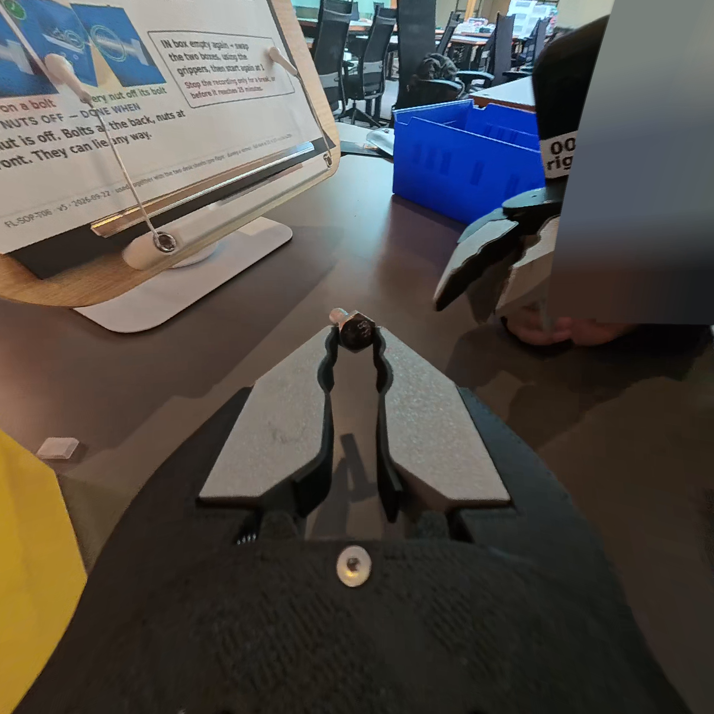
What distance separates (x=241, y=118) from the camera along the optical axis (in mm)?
233

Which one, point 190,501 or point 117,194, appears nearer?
point 190,501

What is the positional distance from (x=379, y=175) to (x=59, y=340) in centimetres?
50.8

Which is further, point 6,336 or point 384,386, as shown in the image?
point 6,336

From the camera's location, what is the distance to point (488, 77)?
1.865 m

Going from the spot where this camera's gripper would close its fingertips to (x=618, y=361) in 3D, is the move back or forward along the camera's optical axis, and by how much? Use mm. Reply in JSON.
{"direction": "forward", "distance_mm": 112}

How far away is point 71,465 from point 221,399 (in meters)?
0.088

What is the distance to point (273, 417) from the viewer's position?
0.275 feet

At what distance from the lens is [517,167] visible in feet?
1.100

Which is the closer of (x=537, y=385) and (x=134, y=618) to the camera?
(x=134, y=618)

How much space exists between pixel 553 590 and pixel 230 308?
0.932ft

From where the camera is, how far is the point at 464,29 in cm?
432.5

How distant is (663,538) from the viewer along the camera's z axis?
6.76 inches

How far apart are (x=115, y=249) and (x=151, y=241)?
20mm

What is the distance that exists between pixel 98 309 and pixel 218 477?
11.02 inches

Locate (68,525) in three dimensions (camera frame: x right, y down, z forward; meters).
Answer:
(-0.146, 0.086, 0.152)

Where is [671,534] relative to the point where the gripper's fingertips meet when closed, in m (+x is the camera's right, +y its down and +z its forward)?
(0.182, 0.118, 0.021)

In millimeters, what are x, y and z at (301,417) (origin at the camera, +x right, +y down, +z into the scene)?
(-15, 17, 84)

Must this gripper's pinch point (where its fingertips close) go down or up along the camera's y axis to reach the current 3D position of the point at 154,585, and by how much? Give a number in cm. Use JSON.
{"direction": "down", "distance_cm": 5.3}

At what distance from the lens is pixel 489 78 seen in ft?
6.117

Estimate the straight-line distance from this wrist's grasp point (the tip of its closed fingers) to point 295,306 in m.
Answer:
0.148

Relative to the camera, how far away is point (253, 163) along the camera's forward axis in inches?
9.43

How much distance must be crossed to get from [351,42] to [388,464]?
443.2 centimetres

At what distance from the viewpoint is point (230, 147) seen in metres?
0.225

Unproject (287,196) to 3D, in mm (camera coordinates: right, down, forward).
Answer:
(-61, -141, 263)

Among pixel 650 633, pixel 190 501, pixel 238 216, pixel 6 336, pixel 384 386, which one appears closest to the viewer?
pixel 190 501

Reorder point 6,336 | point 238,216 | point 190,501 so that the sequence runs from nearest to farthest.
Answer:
point 190,501
point 238,216
point 6,336
